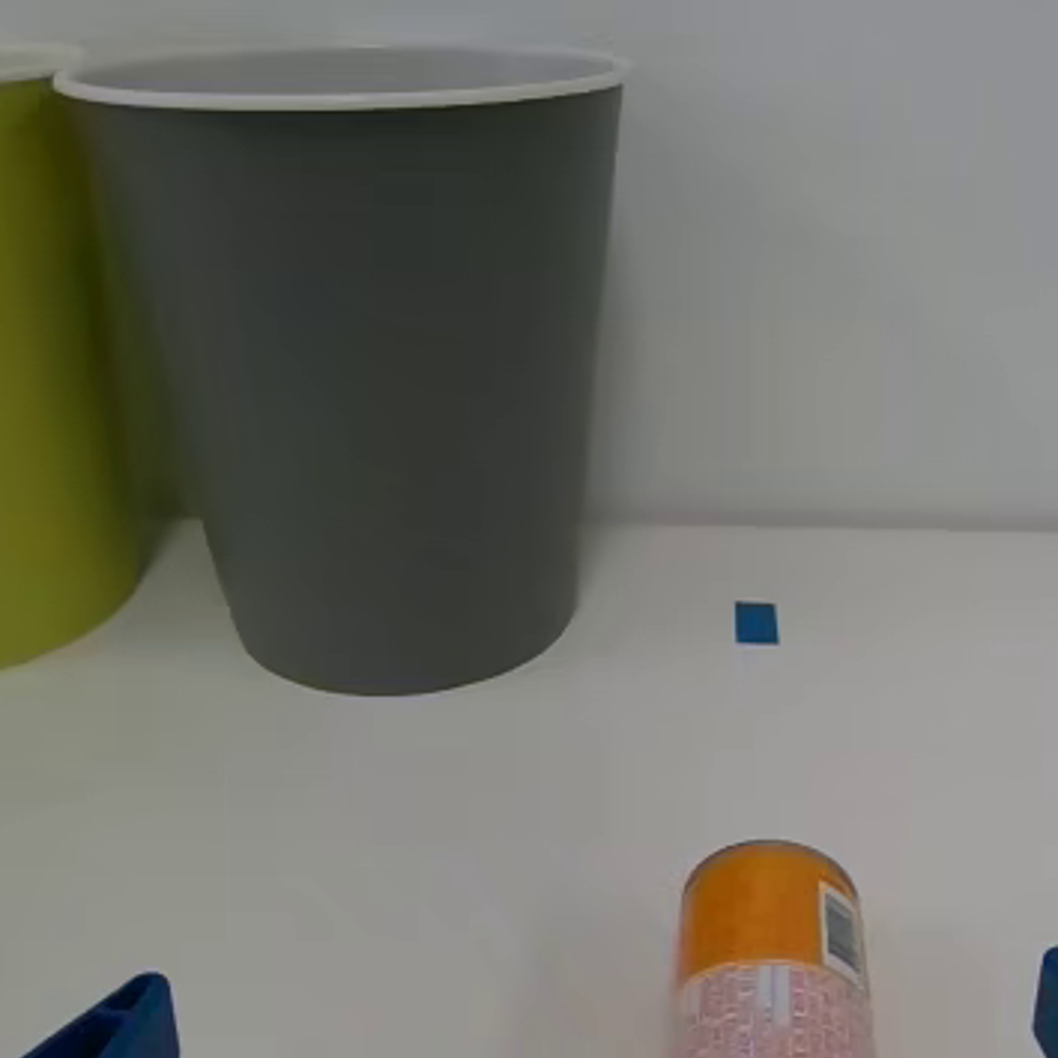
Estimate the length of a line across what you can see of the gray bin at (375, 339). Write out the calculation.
Real size ≈ 28.0 cm
Opposite edges: (340, 49), (340, 688)
Size in the image = 688 − 49 = 639 px
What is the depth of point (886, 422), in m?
0.603
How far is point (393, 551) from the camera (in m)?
0.448
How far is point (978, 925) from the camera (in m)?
0.378
